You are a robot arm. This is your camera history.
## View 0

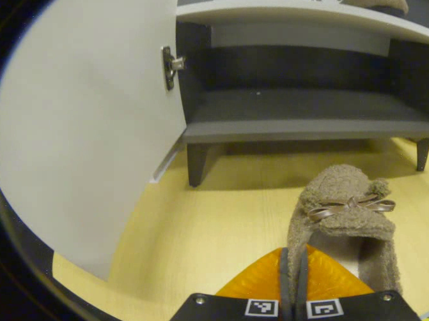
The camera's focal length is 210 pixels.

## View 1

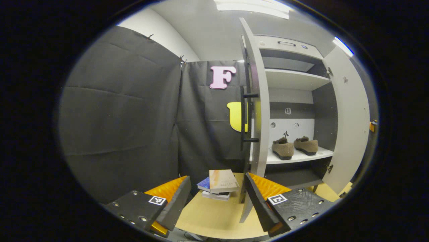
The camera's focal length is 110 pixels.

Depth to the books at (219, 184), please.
26.1 inches.

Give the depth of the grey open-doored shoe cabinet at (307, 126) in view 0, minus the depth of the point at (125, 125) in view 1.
-11.8 inches.

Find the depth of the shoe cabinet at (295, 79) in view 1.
16.8 inches.

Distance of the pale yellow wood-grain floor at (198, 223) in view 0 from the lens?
11.4 inches.

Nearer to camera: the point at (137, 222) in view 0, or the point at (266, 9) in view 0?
The point at (266, 9) in view 0.

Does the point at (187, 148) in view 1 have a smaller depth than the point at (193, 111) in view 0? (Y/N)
N.

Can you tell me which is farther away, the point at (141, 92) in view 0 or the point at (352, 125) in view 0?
The point at (352, 125) in view 0.

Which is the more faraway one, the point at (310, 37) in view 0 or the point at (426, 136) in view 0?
The point at (310, 37) in view 0.

